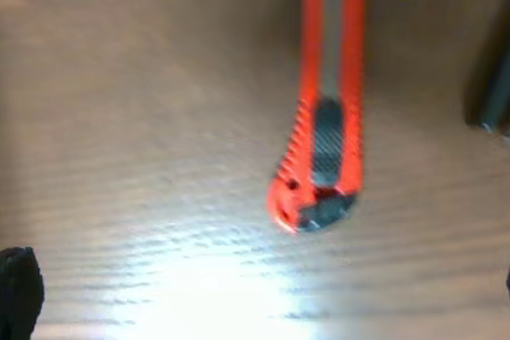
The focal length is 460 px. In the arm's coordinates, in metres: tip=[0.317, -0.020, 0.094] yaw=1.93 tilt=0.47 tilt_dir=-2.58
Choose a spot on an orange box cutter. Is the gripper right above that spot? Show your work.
Orange box cutter: at (316, 184)
Going straight down, the gripper lands at: (282, 203)
Offset right in the picture ≈ 0.014 m
Offset up in the picture ≈ 0.009 m
Picture right, in the arm's axes = (cos(yaw), sin(yaw)) = (cos(1.93), sin(1.93)) = (-0.352, 0.936)
Picture up, in the arm's axes = (-sin(yaw), cos(yaw)) = (-0.936, -0.352)
Move = offset right × picture right + offset up × picture up = 0.014 × (-0.352, 0.936) + 0.009 × (-0.936, -0.352) = (-0.013, 0.010) m
New position = tip + move = (0.317, -0.020) + (-0.013, 0.010) = (0.304, -0.010) m
Distance to move = √((-0.013)² + 0.010²) = 0.016 m
Lined up (within 0.02 m)? 0.016 < 0.02, so yes
